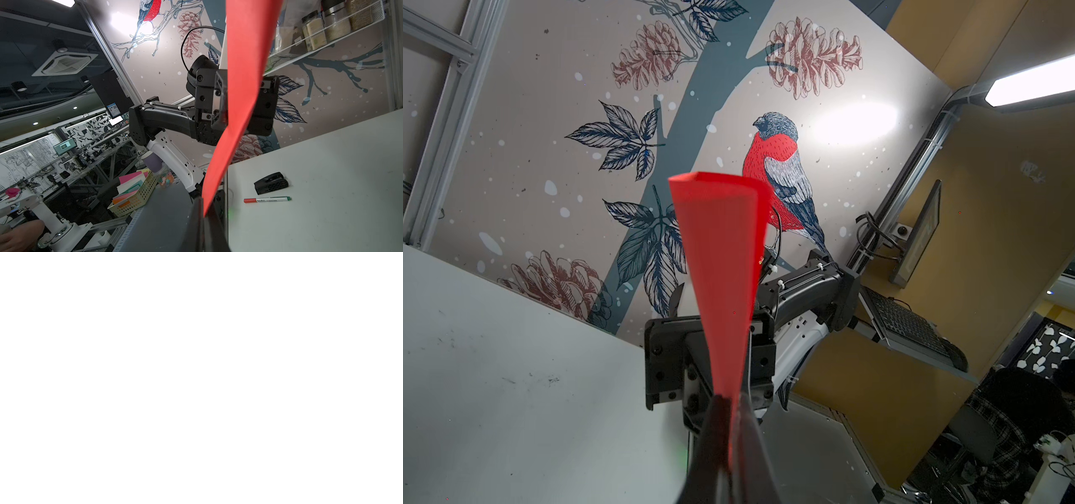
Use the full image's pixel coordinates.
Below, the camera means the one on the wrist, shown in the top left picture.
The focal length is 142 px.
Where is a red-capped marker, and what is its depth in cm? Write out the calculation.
Position in the image: (267, 199)
Endpoints: (243, 201), (290, 198)
Apparent size = √((290 − 243)² + (201 − 198)²) = 47 px
Actual size ≈ 14.4 cm
Distance = focal length × actual size ÷ apparent size = 142 × 14.4 ÷ 47 = 43.5 cm
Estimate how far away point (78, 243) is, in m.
0.72
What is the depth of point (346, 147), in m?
0.49
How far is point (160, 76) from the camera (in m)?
0.70
